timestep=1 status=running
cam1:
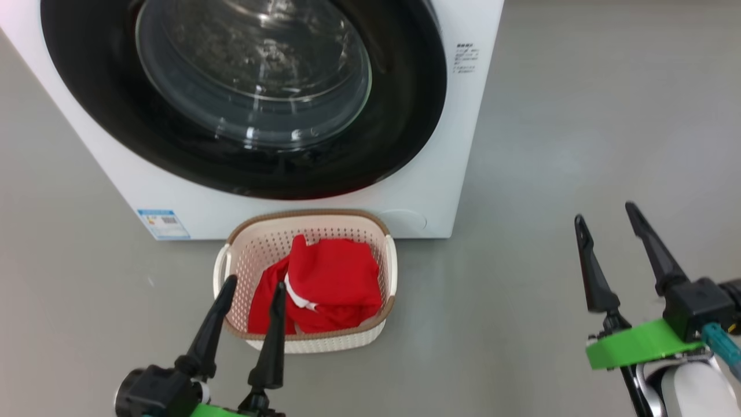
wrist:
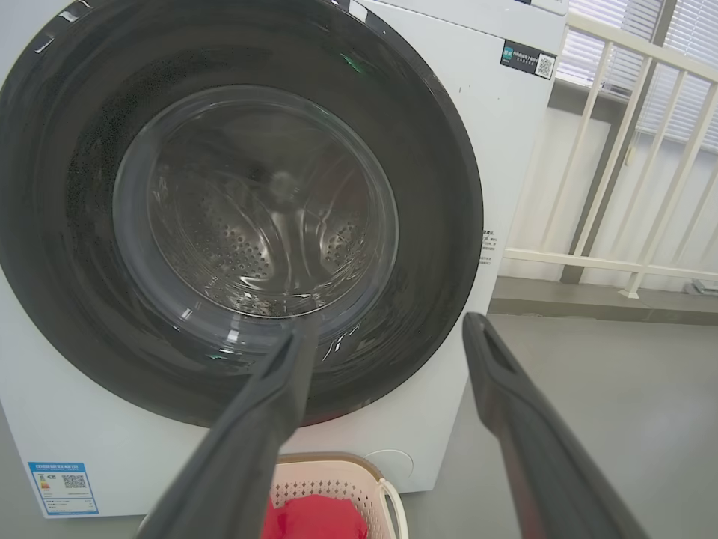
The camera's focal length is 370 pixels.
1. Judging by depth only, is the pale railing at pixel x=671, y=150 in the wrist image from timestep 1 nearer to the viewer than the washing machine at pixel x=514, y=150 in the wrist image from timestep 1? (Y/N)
N
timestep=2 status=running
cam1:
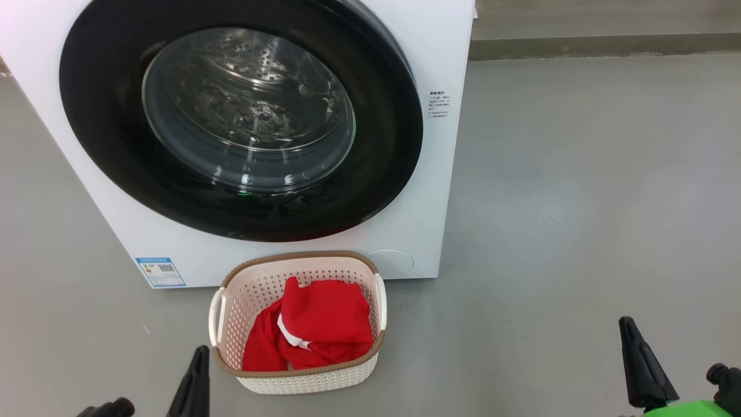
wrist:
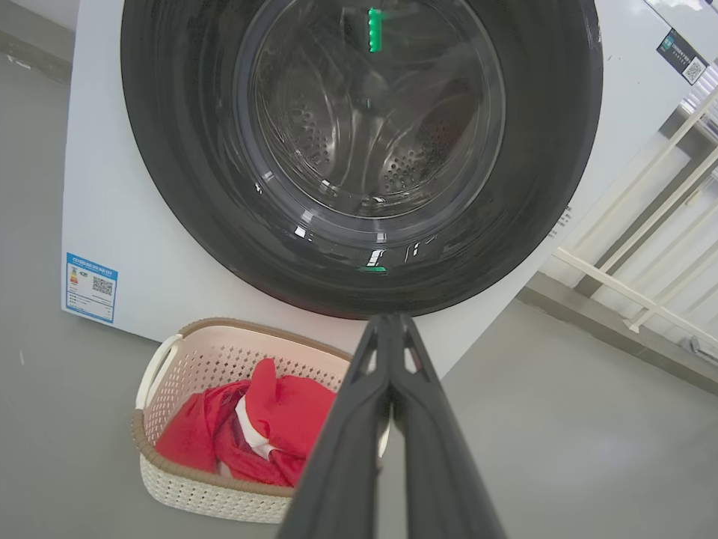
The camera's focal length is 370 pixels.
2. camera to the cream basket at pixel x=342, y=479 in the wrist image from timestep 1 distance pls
53.8 cm
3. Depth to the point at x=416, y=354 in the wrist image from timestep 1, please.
45.2 cm
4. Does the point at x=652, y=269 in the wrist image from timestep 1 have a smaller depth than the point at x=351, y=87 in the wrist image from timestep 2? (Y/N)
N
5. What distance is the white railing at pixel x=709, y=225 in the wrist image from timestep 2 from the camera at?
142.1 cm
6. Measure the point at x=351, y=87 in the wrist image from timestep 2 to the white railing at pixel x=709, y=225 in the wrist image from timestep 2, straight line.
184.2 cm
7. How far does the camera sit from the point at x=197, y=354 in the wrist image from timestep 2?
53.1 cm
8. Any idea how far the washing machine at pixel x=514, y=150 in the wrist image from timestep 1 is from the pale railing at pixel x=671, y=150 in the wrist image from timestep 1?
163.4 cm
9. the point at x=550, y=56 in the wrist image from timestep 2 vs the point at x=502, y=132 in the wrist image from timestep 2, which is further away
The point at x=502, y=132 in the wrist image from timestep 2
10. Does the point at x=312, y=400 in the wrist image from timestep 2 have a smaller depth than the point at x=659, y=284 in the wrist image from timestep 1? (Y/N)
Y
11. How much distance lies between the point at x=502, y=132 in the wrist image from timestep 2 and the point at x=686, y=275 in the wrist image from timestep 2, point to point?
176.6 cm
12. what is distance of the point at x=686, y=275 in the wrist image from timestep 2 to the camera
150.5 cm
